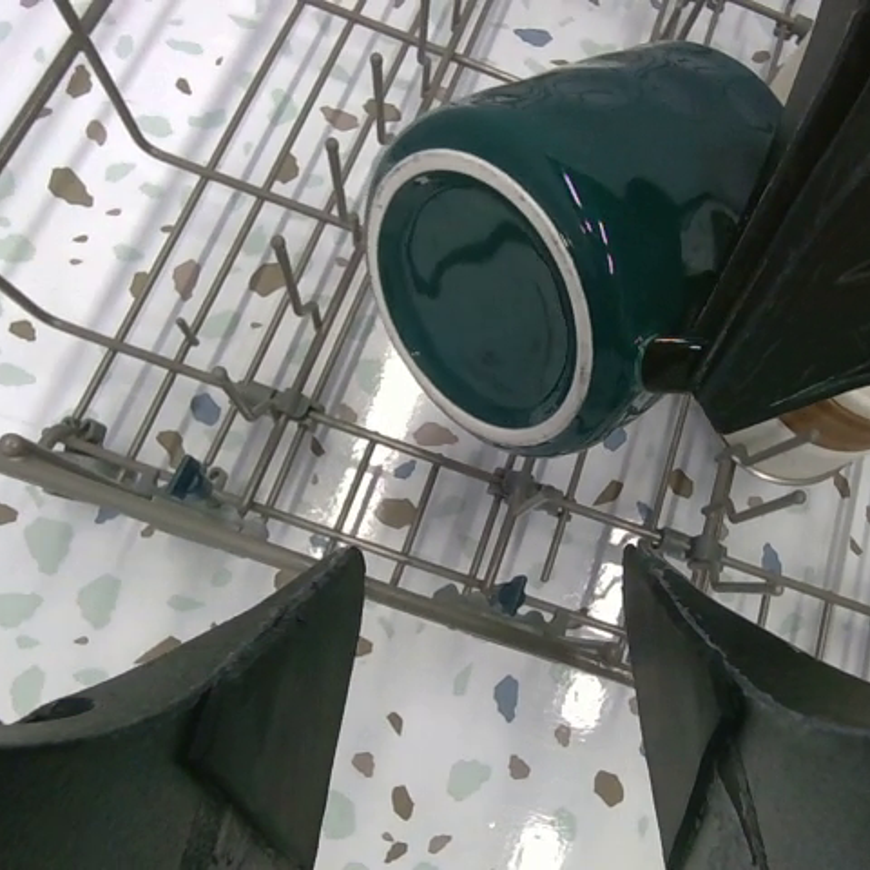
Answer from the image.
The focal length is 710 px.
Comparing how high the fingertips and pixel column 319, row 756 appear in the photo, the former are higher.
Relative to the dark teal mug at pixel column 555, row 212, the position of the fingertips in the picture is lower.
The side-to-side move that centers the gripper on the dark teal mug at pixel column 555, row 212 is 13 millimeters right.
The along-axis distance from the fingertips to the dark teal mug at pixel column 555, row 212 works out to 41 millimeters.
